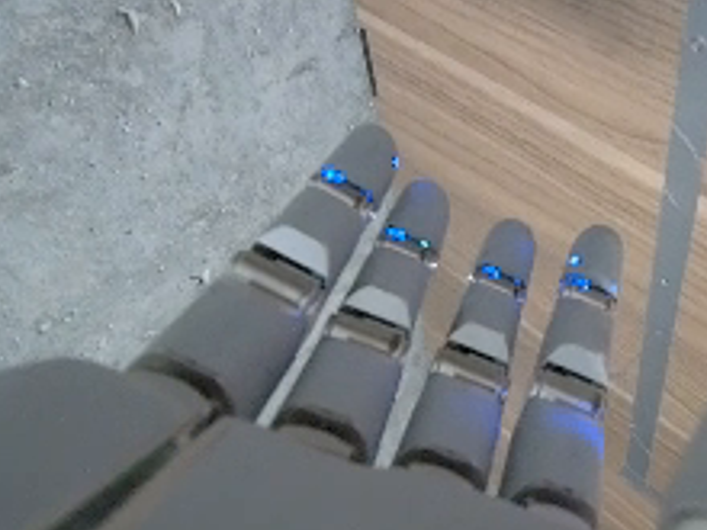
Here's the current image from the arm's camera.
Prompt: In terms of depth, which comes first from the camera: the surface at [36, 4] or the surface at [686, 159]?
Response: The surface at [686, 159]

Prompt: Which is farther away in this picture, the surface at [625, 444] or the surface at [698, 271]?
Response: The surface at [625, 444]

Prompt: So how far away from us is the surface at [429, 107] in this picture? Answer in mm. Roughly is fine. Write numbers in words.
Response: Four hundred twenty-four millimetres

